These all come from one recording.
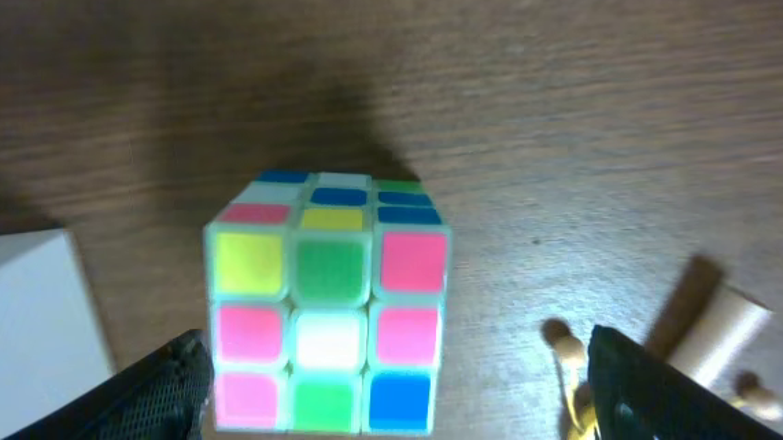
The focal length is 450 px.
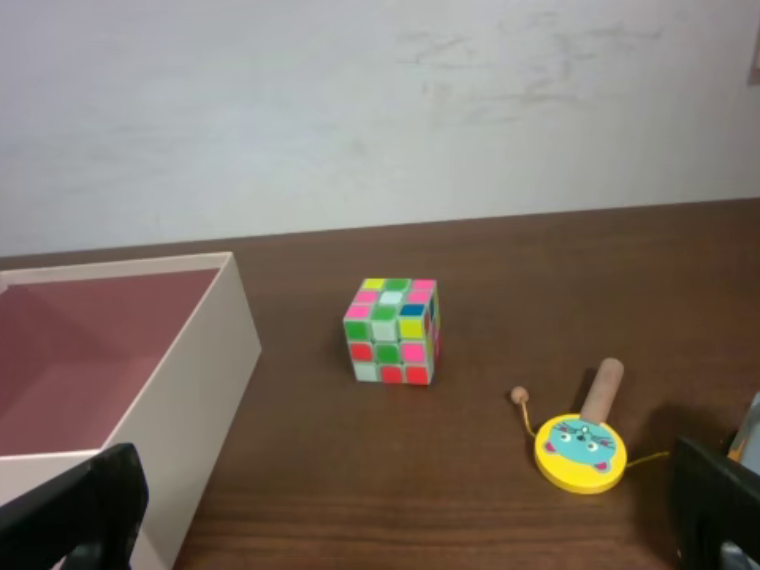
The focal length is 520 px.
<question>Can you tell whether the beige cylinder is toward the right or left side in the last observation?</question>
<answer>right</answer>
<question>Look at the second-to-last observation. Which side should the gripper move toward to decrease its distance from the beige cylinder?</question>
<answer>right</answer>
